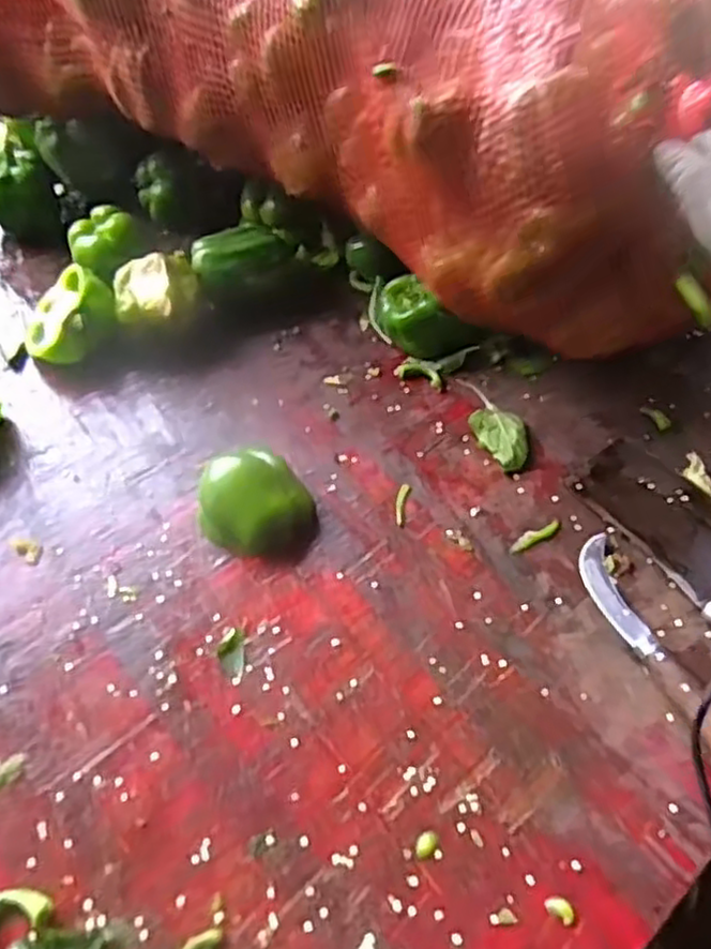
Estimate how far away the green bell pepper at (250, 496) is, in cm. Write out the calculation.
Endpoints: (197, 502), (316, 503)
Actual span ≈ 8.7 cm
Span in pixels = √((316 − 197)² + (503 − 502)²) = 119 px
Focal length ≈ 760 px
Distance = focal length × actual span ÷ span in pixels = 760 × 8.7 ÷ 119 = 55.6 cm
